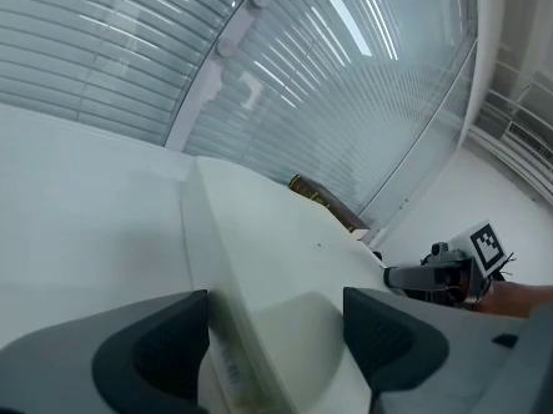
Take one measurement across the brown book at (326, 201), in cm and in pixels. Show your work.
Actual span: about 25.5 cm
Edge pixels: (293, 177), (366, 231)
Span in pixels = sqrt((366 - 293)^2 + (231 - 177)^2) = 91 px
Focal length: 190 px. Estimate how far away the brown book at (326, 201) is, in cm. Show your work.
Depth = focal length * actual span / span in pixels = 190 * 25.5 / 91 = 53.2 cm
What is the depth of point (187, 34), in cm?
21.8
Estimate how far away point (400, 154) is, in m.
0.959
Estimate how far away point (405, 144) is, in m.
0.912
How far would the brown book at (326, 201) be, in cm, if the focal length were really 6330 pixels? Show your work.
Depth = focal length * actual span / span in pixels = 6330 * 25.5 / 91 = 1773.8 cm
